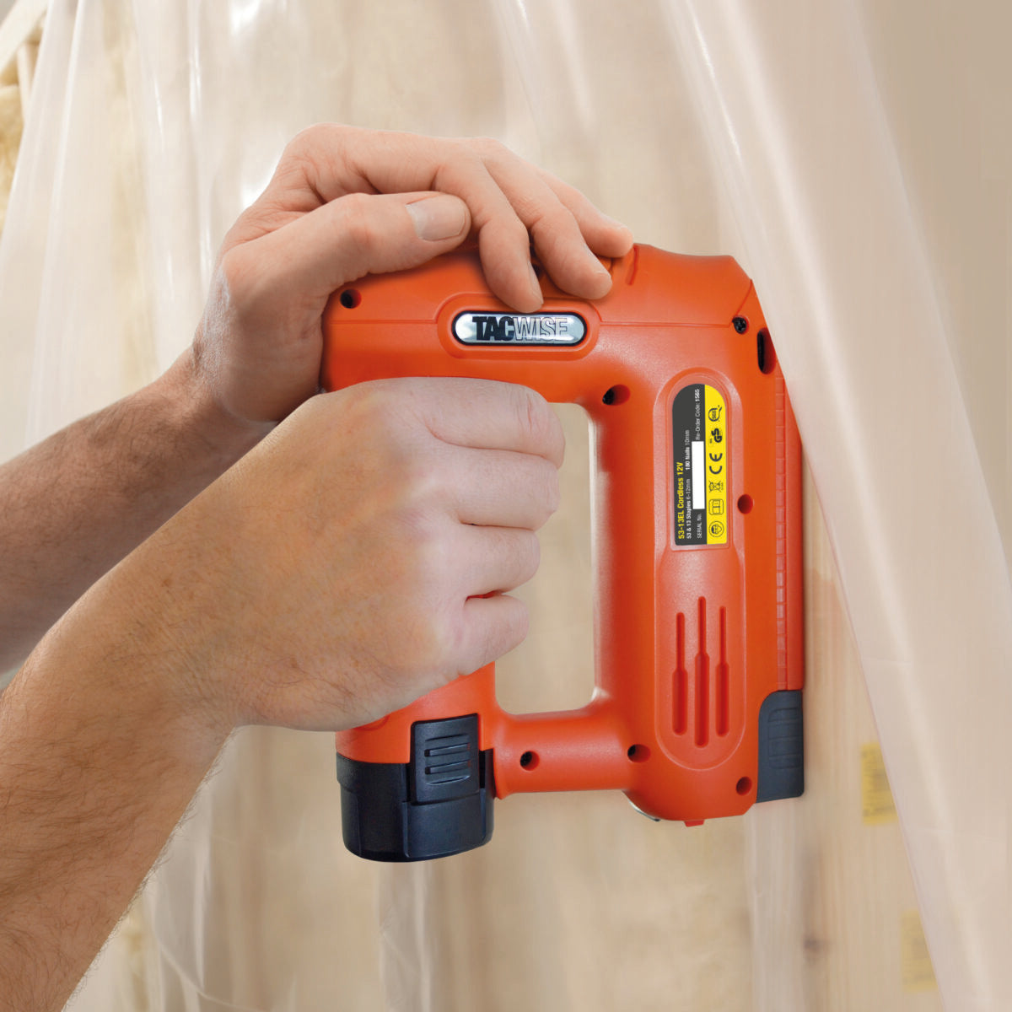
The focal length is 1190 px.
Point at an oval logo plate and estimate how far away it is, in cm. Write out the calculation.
Pixel: (519, 328)
Endpoints: (451, 328), (586, 329)
Apparent size = √((586 − 451)² + (329 − 328)²) = 135 px
Physical size ≈ 4.2 cm
Depth = focal length × physical size / apparent size = 1190 × 4.2 / 135 = 37.0 cm
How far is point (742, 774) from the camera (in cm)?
39.8
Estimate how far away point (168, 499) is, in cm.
48.7
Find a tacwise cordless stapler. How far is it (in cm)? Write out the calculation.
Pixel: (647, 553)
Endpoints: (596, 786), (632, 250)
Apparent size = √((632 − 596)² + (786 − 250)²) = 537 px
Physical size ≈ 17.8 cm
Depth = focal length × physical size / apparent size = 1190 × 17.8 / 537 = 39.4 cm
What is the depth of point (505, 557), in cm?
38.2
